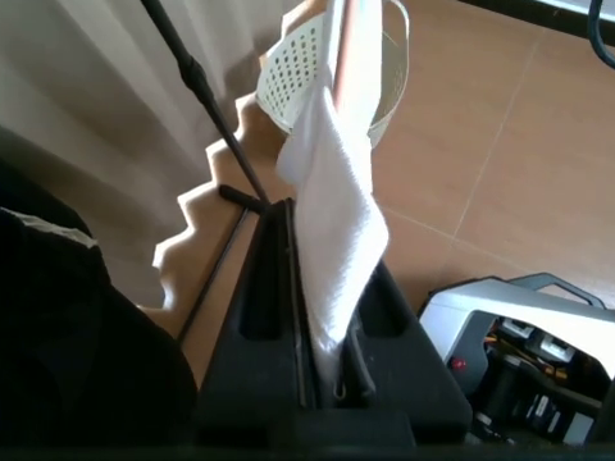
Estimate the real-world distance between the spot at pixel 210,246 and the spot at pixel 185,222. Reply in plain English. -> Straight line: 0.12m.
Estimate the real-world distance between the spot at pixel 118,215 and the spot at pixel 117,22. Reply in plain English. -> Straight line: 0.44m.
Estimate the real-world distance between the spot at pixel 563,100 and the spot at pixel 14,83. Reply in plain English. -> Straight line: 1.42m.
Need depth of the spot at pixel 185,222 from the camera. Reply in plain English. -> Maybe 1.35m.
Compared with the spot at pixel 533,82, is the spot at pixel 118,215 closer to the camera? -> Yep
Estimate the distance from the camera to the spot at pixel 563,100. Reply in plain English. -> It's 1.31m away.
